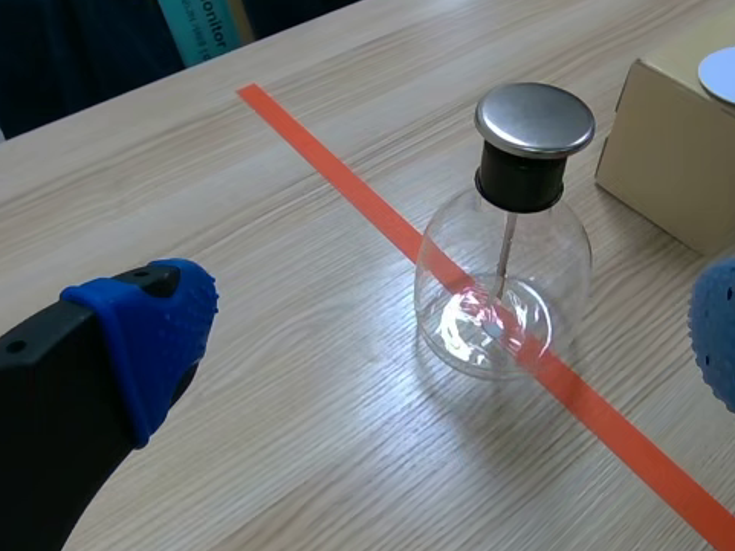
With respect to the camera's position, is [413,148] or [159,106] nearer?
[413,148]

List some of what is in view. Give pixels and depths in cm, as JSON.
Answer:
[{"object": "flask", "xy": [508, 273], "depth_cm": 28.3}]

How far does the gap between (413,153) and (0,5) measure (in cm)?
39.1

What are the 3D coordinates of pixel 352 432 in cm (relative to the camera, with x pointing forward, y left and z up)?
(32.7, 0.8, -8.5)

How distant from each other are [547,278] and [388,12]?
0.41 metres

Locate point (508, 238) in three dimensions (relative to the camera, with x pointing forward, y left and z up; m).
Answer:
(0.274, -0.065, 0.017)

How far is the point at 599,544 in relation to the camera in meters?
0.28

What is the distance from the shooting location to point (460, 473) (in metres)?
0.31

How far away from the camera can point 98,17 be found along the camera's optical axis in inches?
20.91

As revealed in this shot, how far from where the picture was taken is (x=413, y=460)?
315 millimetres

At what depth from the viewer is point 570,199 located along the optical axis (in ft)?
1.38

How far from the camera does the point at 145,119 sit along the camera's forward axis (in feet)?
1.68

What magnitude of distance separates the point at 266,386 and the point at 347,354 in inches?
1.95

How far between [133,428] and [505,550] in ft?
0.79

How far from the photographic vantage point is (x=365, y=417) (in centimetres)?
33.2

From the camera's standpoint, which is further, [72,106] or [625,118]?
[72,106]

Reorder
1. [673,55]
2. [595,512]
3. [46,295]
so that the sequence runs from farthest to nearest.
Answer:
[46,295]
[673,55]
[595,512]

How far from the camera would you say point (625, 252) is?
0.39m
